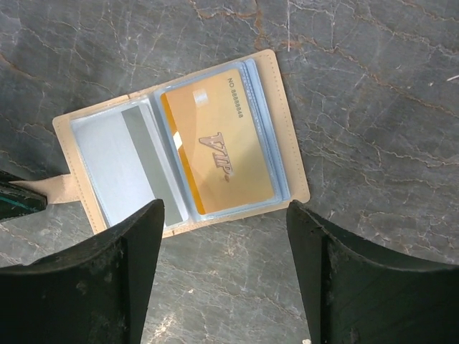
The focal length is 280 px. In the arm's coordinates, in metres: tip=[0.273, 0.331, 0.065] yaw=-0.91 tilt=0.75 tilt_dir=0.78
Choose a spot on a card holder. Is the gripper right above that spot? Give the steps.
Card holder: pixel (203, 141)
Where the gripper would land: (231, 189)
Offset right in the picture: about -0.018 m
Offset up in the picture: about 0.033 m
Picture right, in the arm's axes = (cos(yaw), sin(yaw)) = (cos(-0.91), sin(-0.91)) = (0.614, -0.790)
Picture up, in the arm's axes = (-sin(yaw), cos(yaw)) = (0.790, 0.614)
Move = offset right * picture right + offset up * picture up = -0.018 * (0.614, -0.790) + 0.033 * (0.790, 0.614) = (0.015, 0.034) m
Goal = tip + move = (0.273, 0.331) + (0.015, 0.034) = (0.288, 0.365) m
Distance to move = sqrt(0.015^2 + 0.034^2) = 0.037 m
Lined up (within 0.02 m)? 0.037 >= 0.02, so no
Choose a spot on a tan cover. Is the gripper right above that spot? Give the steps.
Tan cover: pixel (265, 59)
Where the gripper would land: (231, 189)
Offset right in the picture: about 0.023 m
Offset up in the picture: about 0.086 m
Picture right, in the arm's axes = (cos(yaw), sin(yaw)) = (cos(-0.91), sin(-0.91)) = (0.614, -0.790)
Picture up, in the arm's axes = (-sin(yaw), cos(yaw)) = (0.790, 0.614)
Move = offset right * picture right + offset up * picture up = 0.023 * (0.614, -0.790) + 0.086 * (0.790, 0.614) = (0.082, 0.035) m
Goal = tip + move = (0.273, 0.331) + (0.082, 0.035) = (0.355, 0.366) m
Distance to move = sqrt(0.082^2 + 0.035^2) = 0.089 m
Lined up (within 0.02 m)? 0.089 >= 0.02, so no
